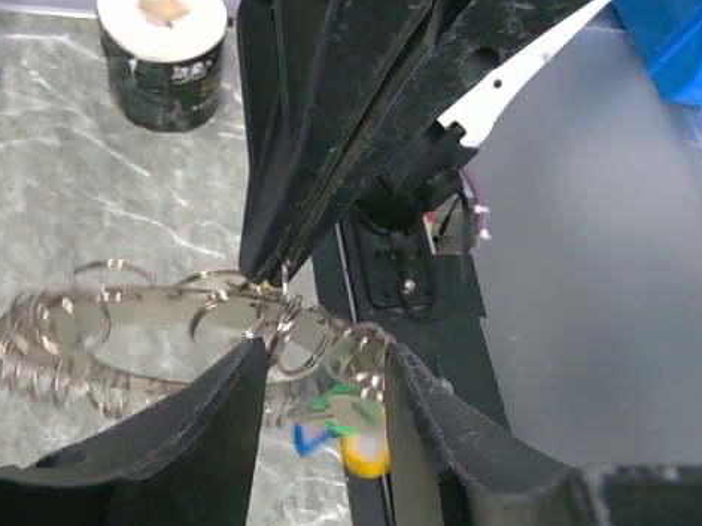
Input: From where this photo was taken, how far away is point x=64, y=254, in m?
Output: approximately 0.475 m
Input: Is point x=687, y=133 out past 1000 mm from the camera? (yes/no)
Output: no
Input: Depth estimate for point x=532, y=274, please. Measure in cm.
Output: approximately 58.5 cm
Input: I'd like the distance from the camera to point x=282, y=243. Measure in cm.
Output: approximately 14.8 cm
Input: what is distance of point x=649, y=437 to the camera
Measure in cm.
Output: approximately 53.8 cm
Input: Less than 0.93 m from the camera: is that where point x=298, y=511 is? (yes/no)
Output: yes
